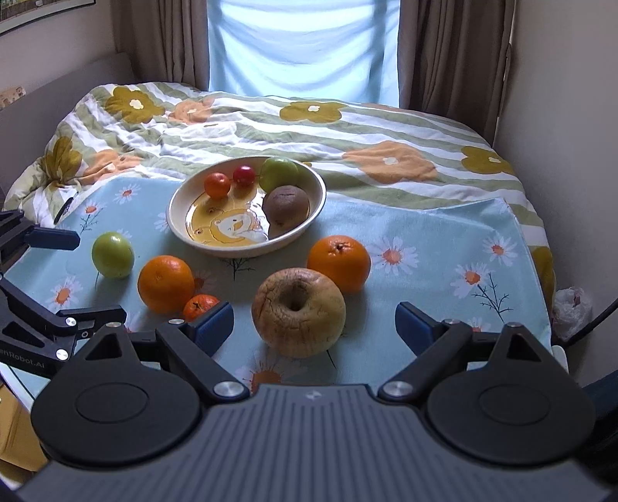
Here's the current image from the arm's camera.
Measure the width of the wrinkled brownish apple located at (298, 311) from the image.
Answer: About 0.070 m.
As seen in the photo, which lies farther from the camera: the cream bowl or the wrinkled brownish apple located at (298, 311)?
Answer: The farther one is the cream bowl.
camera to the green apple located at (113, 255) distance pls
Answer: 0.260 m, roughly.
So how far is the striped flowered bedspread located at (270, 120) from the blue daisy cloth located at (444, 247)?
Answer: Close to 0.933 m.
